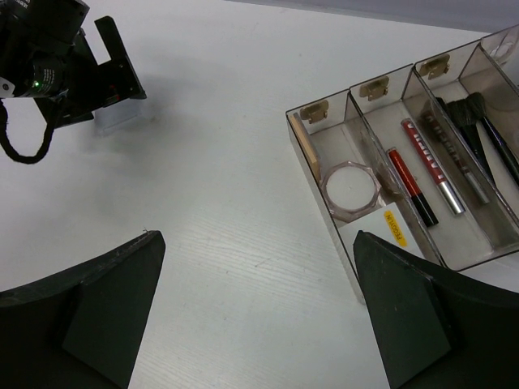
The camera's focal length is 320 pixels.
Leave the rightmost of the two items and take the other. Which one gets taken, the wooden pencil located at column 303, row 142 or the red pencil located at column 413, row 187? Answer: the wooden pencil
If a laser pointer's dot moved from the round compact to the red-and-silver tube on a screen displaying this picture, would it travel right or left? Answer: right
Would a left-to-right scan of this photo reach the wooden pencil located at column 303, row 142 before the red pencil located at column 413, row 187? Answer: yes
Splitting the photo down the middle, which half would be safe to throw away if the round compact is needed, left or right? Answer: left
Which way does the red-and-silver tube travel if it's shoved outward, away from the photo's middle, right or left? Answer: right
